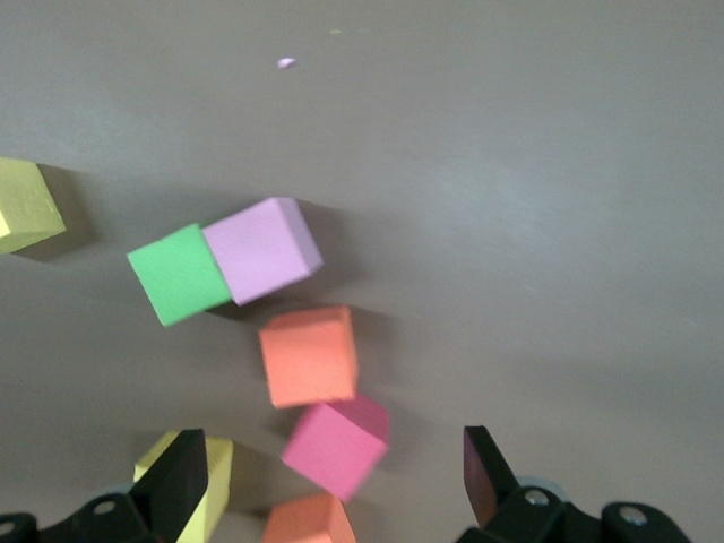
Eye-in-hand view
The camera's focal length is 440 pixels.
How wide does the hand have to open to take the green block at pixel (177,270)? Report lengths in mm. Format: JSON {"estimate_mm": 59}
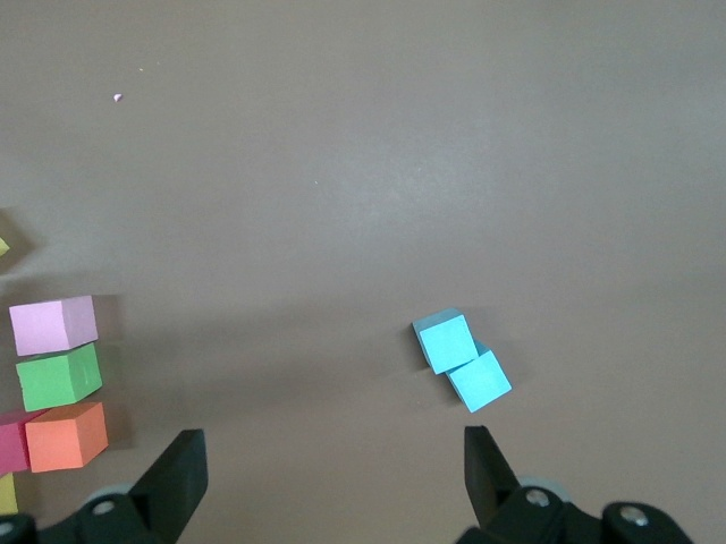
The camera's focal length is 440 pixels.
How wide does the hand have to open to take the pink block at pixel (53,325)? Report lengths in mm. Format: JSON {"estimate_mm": 57}
